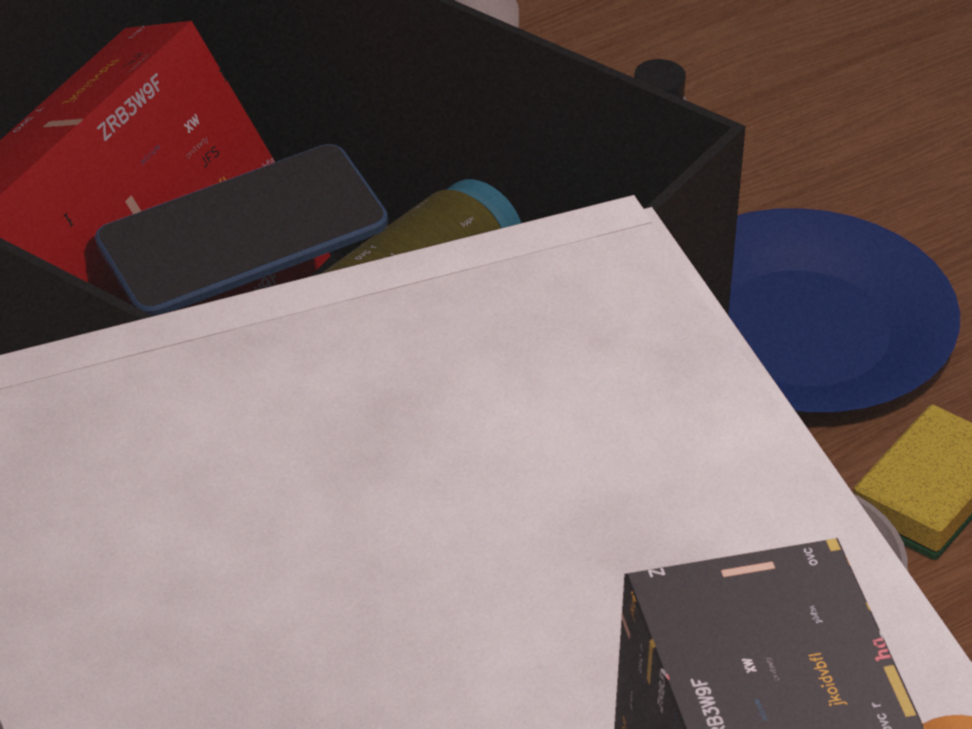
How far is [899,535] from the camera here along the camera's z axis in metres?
1.611

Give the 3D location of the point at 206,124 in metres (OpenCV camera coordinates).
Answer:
(-0.154, -0.132, 1.666)

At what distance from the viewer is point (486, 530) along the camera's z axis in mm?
962

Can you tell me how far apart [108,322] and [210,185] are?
226mm

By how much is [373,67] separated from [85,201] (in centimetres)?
19.2

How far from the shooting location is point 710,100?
193.5 centimetres

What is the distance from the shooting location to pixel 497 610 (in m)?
0.936

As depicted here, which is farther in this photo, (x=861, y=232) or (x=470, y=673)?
(x=861, y=232)

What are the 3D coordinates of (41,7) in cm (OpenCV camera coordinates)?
(-24.8, -19.9, 168.3)

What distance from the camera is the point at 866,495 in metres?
1.639

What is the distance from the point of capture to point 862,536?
0.962 m

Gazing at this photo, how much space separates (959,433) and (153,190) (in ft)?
1.523

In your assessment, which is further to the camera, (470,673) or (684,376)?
(684,376)

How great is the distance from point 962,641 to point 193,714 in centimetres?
76.9

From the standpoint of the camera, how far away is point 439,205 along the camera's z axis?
5.301 feet

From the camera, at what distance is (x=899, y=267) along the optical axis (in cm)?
179.4

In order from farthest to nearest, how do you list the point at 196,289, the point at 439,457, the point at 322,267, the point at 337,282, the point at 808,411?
1. the point at 322,267
2. the point at 808,411
3. the point at 196,289
4. the point at 337,282
5. the point at 439,457
